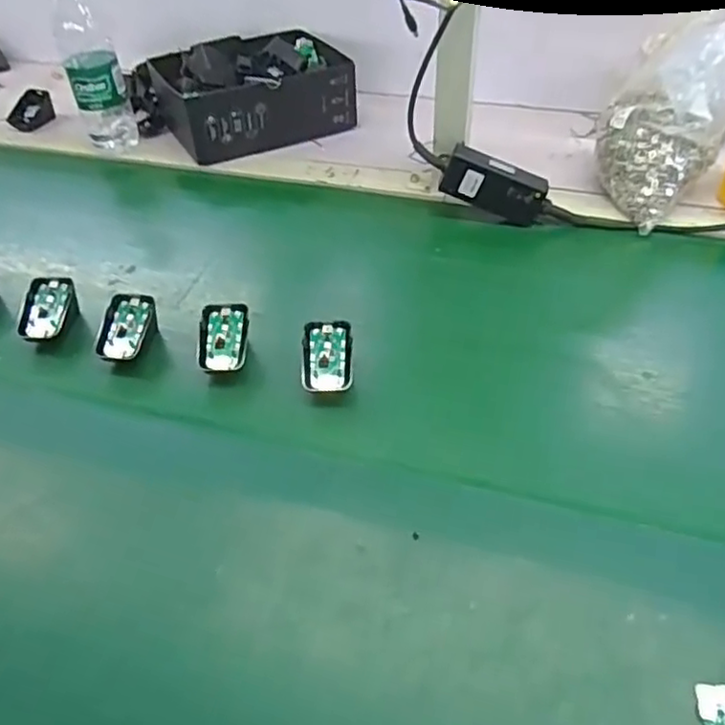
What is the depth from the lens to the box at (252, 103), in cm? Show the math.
Edge pixels: (161, 114), (355, 68)
True span across the view ≈ 28.1 cm
Apparent span = √((355 - 161)² + (114 - 68)²) = 199 px
Focal length ≈ 650 px
Distance from the camera = focal length · true span / apparent span = 650 · 28.1 / 199 = 91.8 cm
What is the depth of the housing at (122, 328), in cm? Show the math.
Edge pixels: (126, 293), (126, 362)
True span across the view ≈ 6.5 cm
Apparent span = 362 - 293 = 69 px
Distance from the camera = focal length · true span / apparent span = 650 · 6.5 / 69 = 61.2 cm
